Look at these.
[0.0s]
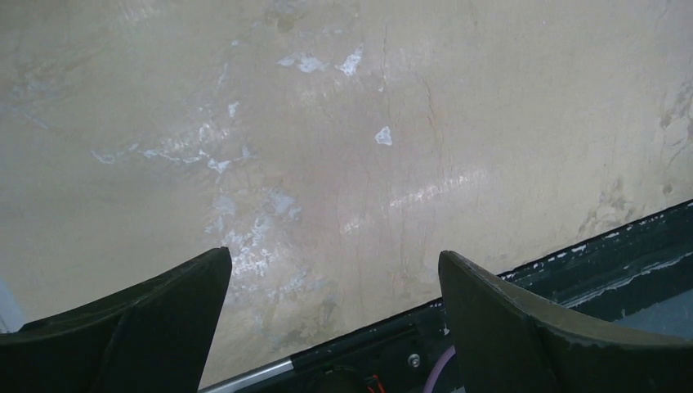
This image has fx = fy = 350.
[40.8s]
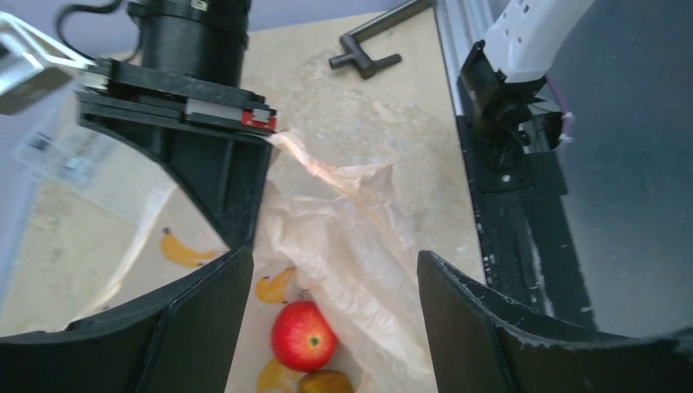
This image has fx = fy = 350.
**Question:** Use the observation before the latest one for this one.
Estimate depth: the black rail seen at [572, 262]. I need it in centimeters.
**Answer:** 39.5

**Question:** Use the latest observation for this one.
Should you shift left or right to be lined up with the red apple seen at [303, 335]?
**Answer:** left

